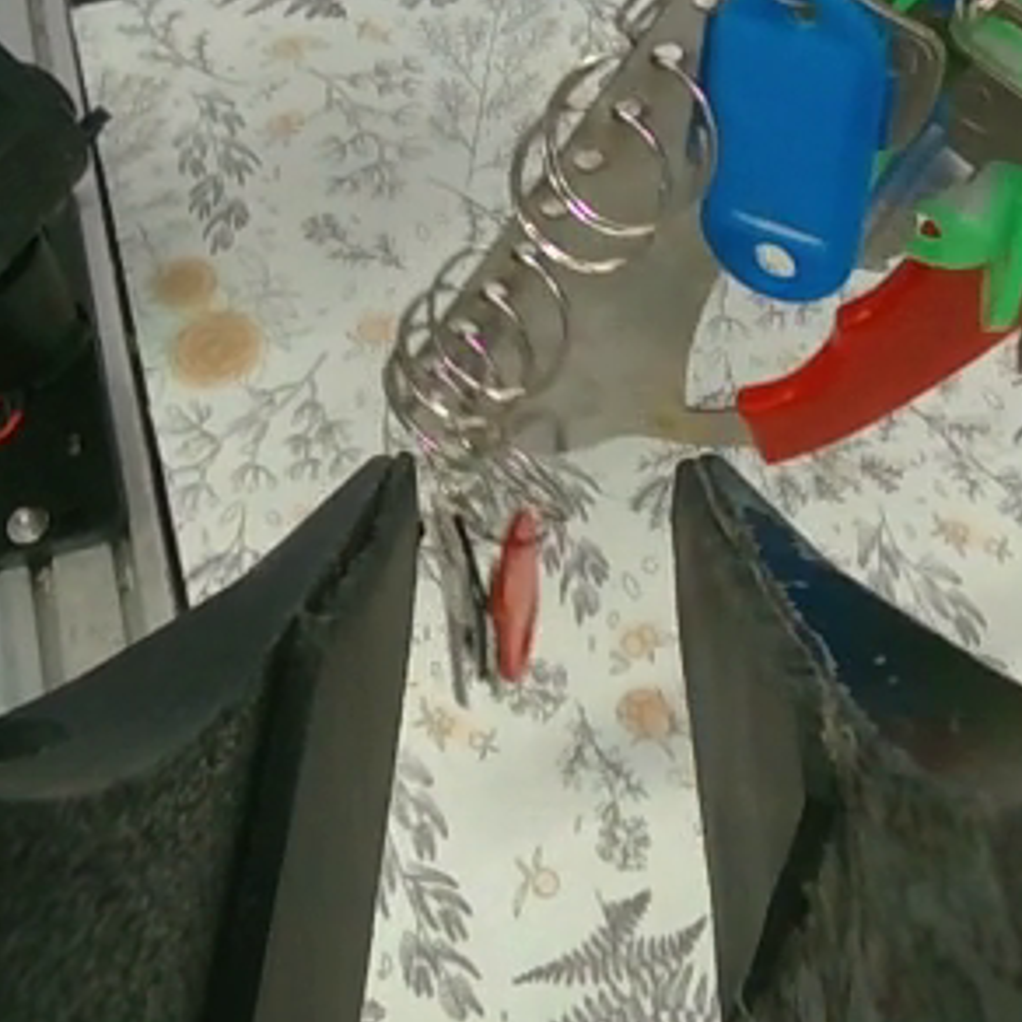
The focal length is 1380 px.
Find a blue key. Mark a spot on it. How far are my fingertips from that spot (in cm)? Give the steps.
Where the fingertips would meet: pixel (548, 484), depth ≈ 14.9 cm
Blue key: pixel (796, 78), depth ≈ 15.8 cm
Ahead = object depth − fingertip depth = 15.8 − 14.9 = 0.9 cm
Right of the fingertips ≈ 2.9 cm
Down from the fingertips ≈ -4.6 cm
Distance = √(ahead² + right² + down²) = √(0.9² + 2.9² + (-4.6)²) = 5.5 cm
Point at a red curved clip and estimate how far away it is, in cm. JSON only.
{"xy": [904, 334], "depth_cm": 21.1}
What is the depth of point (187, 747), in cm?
7.2
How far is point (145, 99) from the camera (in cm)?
66.8
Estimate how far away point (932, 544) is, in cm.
50.7
